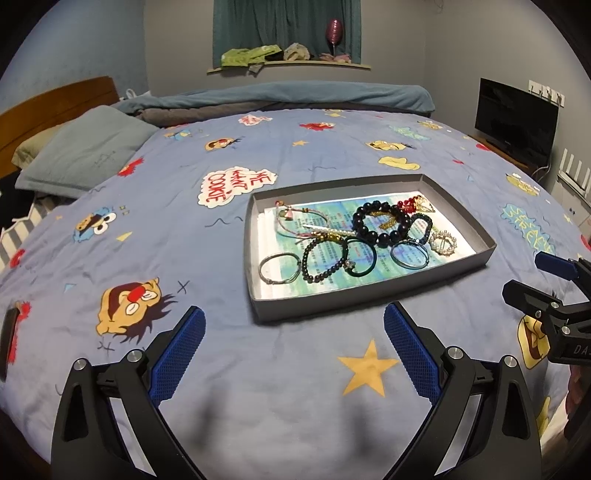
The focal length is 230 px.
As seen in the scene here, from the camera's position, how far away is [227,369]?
0.163 m

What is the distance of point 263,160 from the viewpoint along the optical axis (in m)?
0.497

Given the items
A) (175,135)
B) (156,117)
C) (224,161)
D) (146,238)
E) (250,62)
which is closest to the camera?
(146,238)

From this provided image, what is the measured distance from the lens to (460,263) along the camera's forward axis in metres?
0.198

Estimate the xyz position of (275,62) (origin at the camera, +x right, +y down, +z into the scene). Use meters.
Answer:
(-0.189, -1.745, 1.665)

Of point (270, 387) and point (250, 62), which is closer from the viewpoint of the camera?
point (270, 387)

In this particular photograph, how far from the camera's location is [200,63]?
1.532m

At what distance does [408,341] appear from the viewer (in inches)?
3.24

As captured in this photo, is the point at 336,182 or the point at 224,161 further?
the point at 224,161

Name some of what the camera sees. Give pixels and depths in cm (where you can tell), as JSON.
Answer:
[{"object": "large black bead bracelet", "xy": [381, 222]}, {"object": "blue cartoon-print cover", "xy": [259, 388], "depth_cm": 15.3}, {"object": "folded blanket", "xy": [296, 96], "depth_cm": 99.0}, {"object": "TV", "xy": [517, 118]}, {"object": "pearl ring brooch", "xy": [442, 242]}, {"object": "thin grey bangle", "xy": [279, 268]}]

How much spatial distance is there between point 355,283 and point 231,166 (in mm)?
395

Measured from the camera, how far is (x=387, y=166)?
0.447 meters

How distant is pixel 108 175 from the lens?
481mm

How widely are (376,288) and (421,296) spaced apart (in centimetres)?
5.9

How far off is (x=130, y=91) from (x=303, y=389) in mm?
2274

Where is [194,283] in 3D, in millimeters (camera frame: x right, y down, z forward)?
(-116, 45, 239)

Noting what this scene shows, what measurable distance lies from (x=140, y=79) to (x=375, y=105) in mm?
2068

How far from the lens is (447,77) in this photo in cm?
133.4
